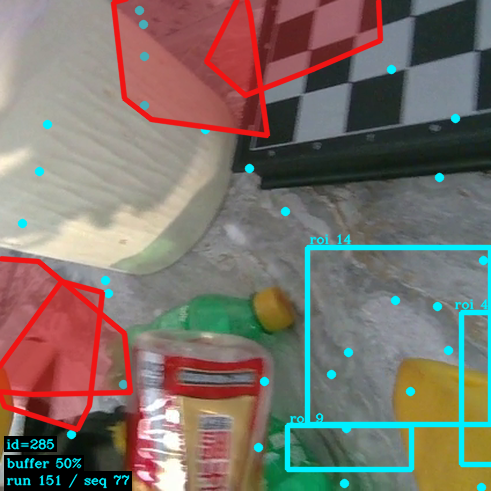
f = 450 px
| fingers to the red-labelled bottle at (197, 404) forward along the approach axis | 2 inches |
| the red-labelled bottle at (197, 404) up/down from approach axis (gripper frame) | 3 inches down |
